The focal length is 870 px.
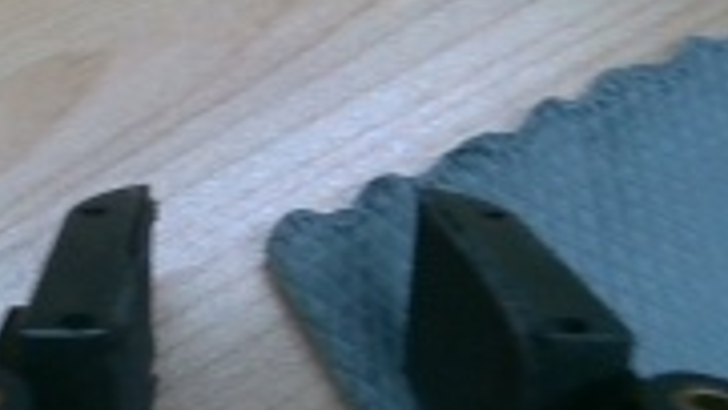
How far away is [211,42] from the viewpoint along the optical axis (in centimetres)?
12.7

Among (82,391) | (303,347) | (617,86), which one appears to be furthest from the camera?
(617,86)

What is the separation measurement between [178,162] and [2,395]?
5.7cm

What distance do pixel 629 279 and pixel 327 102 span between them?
4.7 cm

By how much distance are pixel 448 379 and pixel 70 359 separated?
3.6cm

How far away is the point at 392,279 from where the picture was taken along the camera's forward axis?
0.325ft

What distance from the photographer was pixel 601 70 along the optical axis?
0.14m

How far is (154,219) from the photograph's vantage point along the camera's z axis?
111mm

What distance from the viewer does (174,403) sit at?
104mm

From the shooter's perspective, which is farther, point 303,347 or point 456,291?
point 303,347

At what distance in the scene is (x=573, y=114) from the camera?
0.13m

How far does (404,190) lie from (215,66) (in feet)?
0.12

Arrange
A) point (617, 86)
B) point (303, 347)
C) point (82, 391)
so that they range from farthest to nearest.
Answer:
point (617, 86) > point (303, 347) > point (82, 391)

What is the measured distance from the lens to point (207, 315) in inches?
4.33

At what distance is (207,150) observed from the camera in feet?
0.39

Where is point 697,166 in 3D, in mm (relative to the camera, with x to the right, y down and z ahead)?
(45, -5, 130)

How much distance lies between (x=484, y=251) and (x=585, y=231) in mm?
25

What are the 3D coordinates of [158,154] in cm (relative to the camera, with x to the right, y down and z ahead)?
(-2.8, -0.7, 11.8)

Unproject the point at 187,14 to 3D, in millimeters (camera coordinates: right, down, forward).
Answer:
(-27, -29, 128)

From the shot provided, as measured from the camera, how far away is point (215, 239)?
115mm

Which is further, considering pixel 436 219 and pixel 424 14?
pixel 424 14

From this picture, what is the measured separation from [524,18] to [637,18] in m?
0.02
